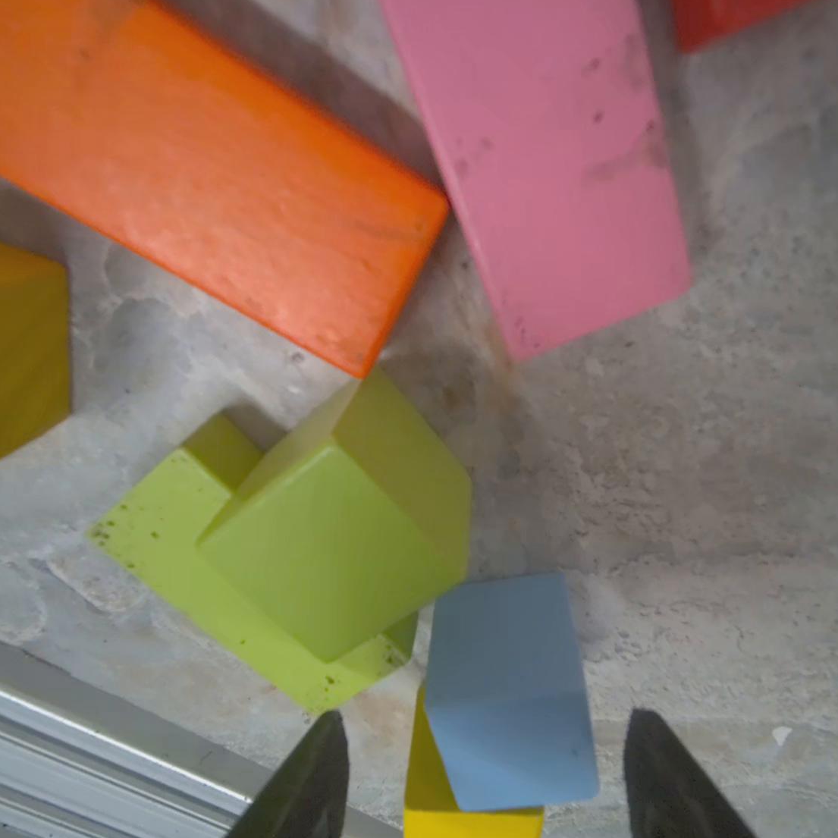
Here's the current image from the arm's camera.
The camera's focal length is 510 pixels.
> For the yellow block at x=472, y=833 to end up at the green block at x=331, y=541, does it shift right or left?
[A] left
[B] right
[A]
> To drag the green block at x=331, y=541 across to the yellow block at x=472, y=833, does it go up or down in the image?
[A] down
[B] up
[A]
